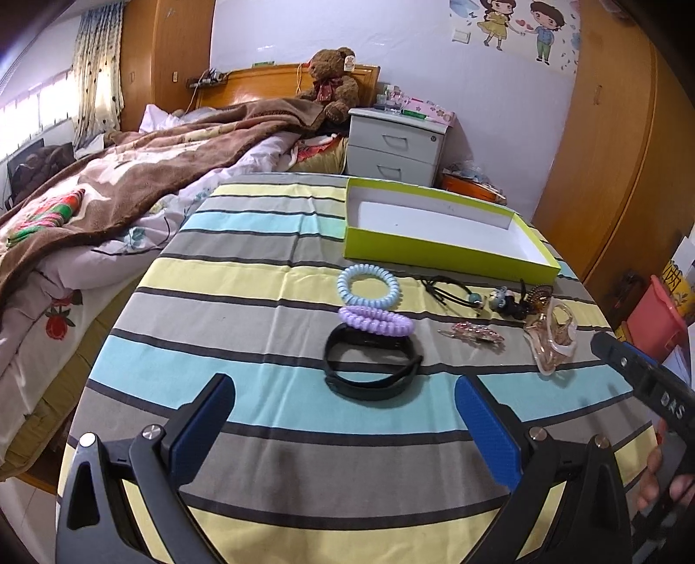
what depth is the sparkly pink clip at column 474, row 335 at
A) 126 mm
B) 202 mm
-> B
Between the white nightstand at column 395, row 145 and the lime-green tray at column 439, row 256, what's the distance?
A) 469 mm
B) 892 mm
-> B
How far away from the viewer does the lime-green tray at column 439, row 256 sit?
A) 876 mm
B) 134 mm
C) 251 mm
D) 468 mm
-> C
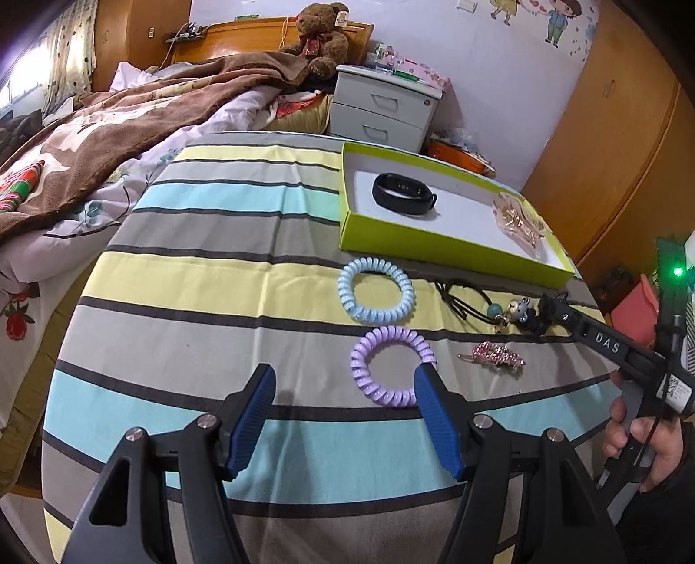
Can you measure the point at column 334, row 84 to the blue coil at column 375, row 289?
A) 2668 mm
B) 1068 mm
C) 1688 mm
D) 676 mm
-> B
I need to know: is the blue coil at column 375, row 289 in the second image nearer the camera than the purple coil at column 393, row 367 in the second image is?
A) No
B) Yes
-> A
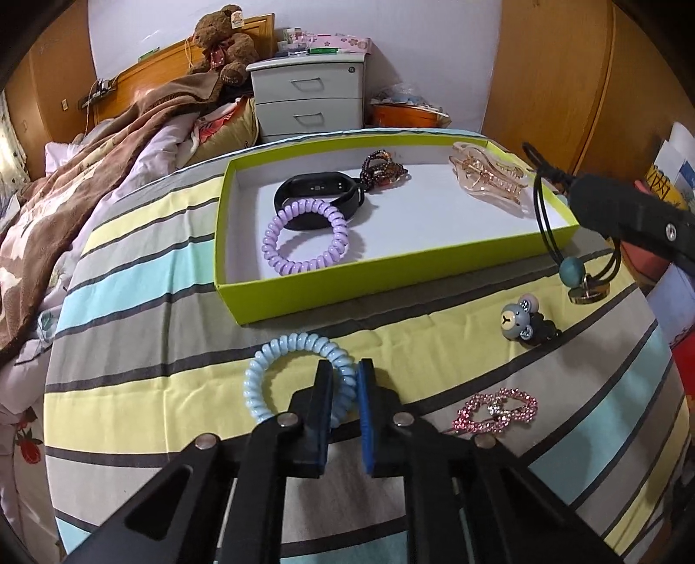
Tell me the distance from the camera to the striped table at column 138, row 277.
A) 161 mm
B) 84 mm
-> A
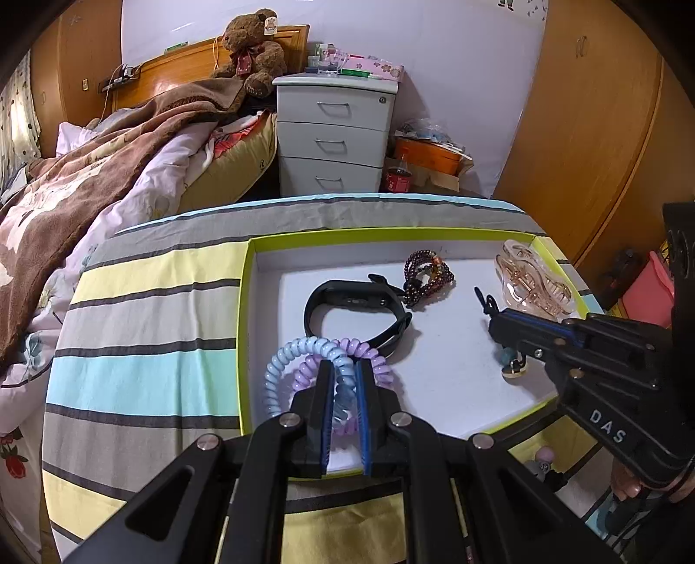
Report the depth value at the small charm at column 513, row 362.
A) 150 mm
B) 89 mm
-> A
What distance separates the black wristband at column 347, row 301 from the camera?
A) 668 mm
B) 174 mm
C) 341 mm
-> B
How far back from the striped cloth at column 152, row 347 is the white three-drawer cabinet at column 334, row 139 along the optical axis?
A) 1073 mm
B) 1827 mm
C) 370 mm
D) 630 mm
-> D
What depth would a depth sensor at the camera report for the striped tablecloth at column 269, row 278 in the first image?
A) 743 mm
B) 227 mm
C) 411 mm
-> B
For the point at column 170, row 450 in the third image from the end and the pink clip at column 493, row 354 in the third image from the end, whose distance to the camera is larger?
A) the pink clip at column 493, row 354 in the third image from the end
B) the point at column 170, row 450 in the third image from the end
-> A
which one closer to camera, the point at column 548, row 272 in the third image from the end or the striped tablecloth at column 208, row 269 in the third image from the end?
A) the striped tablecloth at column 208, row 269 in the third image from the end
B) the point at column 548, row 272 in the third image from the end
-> A
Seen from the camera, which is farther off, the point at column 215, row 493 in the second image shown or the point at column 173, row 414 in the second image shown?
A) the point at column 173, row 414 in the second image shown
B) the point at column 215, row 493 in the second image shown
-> A
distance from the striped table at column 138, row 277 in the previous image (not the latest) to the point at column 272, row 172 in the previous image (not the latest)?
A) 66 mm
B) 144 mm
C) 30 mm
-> B
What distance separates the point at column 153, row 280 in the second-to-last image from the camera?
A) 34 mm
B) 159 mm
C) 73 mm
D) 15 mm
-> B
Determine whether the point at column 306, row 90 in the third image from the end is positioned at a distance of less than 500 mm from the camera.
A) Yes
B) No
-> B
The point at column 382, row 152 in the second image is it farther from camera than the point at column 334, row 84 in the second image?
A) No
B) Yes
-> A
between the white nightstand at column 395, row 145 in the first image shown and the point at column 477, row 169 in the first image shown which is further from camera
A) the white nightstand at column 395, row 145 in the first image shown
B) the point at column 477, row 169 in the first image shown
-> B
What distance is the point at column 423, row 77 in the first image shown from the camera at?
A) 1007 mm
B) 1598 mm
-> A
